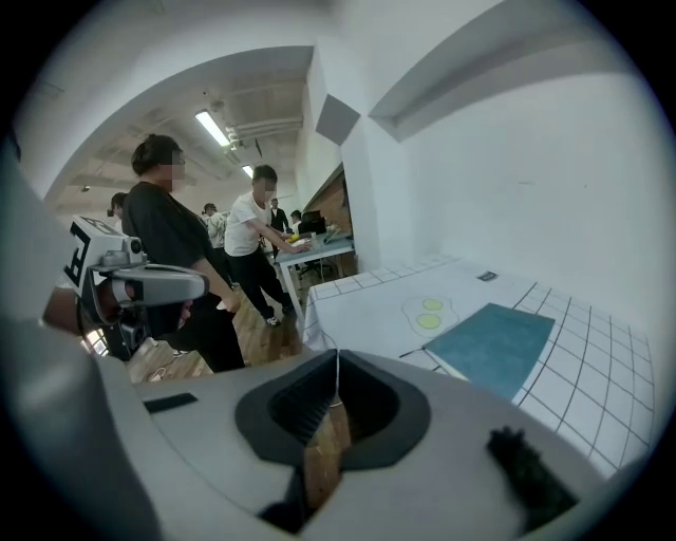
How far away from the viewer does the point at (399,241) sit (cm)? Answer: Around 85.0 cm.
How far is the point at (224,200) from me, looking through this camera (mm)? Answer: Around 4203 mm.
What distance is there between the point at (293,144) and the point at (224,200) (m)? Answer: Around 2.856 m.
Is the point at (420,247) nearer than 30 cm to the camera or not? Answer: Nope.
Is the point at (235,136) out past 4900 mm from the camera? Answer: Nope.
